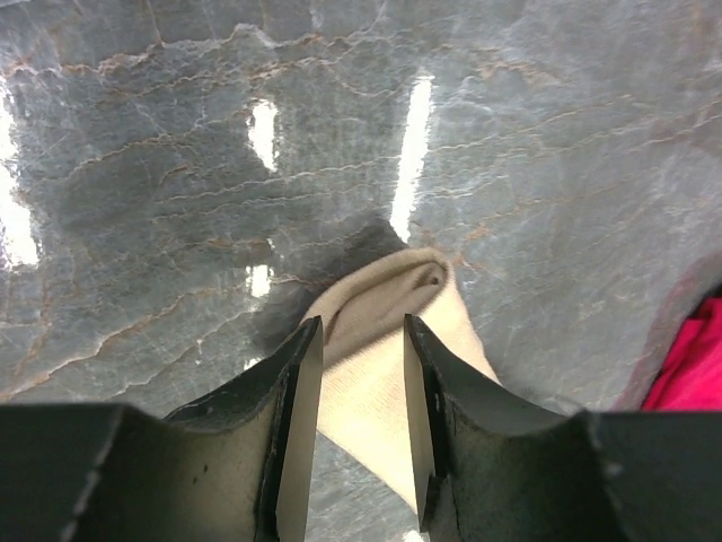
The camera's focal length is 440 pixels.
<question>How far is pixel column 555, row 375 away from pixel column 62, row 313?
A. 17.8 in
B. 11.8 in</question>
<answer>B</answer>
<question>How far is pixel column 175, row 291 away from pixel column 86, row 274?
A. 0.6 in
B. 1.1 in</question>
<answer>B</answer>
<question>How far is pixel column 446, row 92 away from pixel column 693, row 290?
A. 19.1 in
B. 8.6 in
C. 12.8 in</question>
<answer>C</answer>
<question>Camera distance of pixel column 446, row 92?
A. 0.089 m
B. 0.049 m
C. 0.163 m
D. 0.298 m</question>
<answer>C</answer>
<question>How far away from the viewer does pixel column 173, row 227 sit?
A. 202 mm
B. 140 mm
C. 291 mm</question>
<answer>B</answer>
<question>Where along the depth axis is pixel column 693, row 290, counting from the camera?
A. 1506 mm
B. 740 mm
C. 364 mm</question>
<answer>C</answer>
